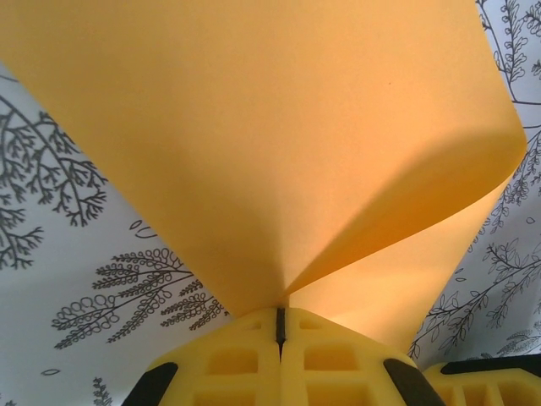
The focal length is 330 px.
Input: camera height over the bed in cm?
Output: It's 7.1 cm up.
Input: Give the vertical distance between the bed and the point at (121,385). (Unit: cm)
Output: Its height is 0.0 cm.
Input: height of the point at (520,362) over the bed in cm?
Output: Its height is 2.2 cm.
